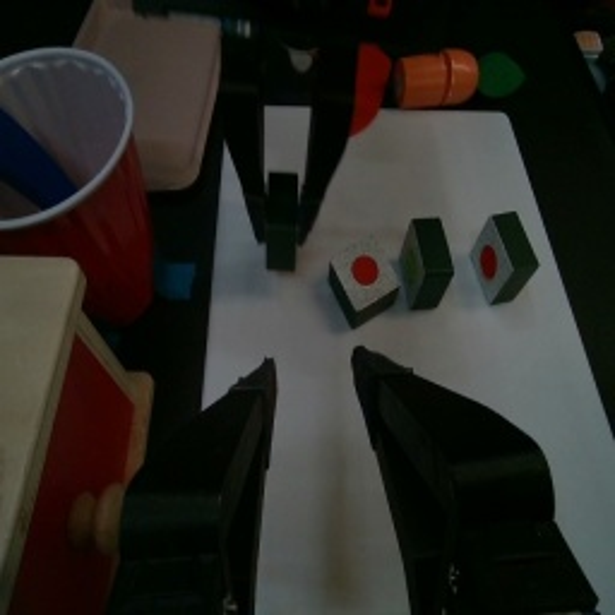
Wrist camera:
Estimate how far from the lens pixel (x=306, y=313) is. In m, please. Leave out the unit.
0.257
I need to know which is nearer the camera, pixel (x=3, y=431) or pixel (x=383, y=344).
pixel (x=3, y=431)
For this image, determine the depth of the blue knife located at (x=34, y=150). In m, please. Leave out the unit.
0.201
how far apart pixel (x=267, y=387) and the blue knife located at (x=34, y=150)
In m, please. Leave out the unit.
0.180
